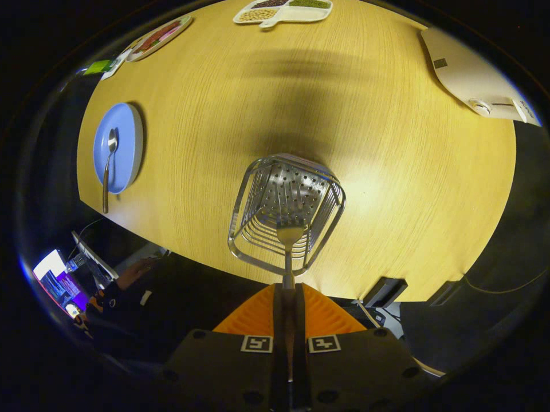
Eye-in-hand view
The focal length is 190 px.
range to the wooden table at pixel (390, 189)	19.6 cm.
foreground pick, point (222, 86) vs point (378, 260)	Point (222, 86).
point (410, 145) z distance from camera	16.7 cm.
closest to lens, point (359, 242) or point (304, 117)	Point (304, 117).
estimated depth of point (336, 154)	20.0 cm.
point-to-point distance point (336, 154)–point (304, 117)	6.2 cm.
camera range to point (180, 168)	25.4 cm.
